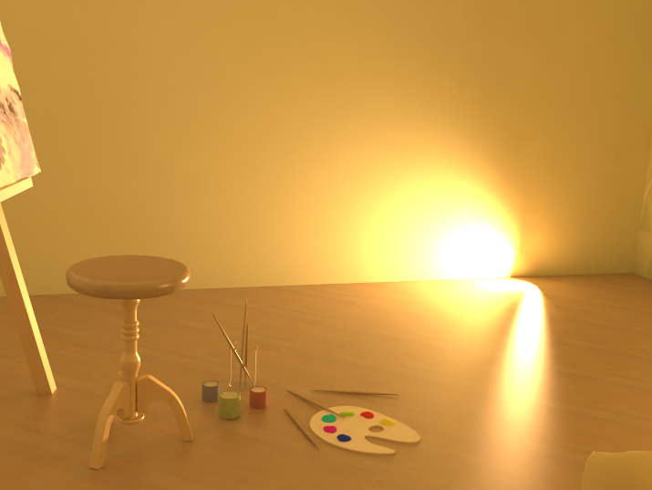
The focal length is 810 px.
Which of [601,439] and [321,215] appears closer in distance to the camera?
[601,439]

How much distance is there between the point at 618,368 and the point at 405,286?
138cm

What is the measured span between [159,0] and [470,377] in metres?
2.23

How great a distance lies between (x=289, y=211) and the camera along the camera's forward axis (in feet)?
13.9

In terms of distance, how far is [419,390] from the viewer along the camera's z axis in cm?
300

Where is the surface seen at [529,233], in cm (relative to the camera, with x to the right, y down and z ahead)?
(120, -7, 472)

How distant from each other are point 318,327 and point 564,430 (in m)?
1.31

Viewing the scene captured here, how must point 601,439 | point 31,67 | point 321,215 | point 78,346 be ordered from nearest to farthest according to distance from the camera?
point 601,439 → point 78,346 → point 31,67 → point 321,215

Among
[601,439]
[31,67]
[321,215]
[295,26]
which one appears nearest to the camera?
[601,439]

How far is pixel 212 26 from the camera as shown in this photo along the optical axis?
3.92 meters

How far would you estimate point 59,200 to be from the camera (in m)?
3.89

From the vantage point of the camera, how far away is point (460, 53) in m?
4.33

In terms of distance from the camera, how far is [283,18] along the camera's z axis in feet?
13.2

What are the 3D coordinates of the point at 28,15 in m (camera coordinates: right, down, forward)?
(-1.32, -1.02, 3.68)

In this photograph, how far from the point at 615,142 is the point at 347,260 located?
1.79 metres

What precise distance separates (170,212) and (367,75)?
1229mm

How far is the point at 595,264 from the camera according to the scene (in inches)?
194

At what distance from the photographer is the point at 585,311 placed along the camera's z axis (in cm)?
411

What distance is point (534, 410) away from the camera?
113 inches

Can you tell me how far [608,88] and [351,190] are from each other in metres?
1.67

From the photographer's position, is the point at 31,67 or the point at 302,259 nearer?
the point at 31,67

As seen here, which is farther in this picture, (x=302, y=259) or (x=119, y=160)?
(x=302, y=259)

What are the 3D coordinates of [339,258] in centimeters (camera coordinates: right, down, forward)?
(8, 7, 439)
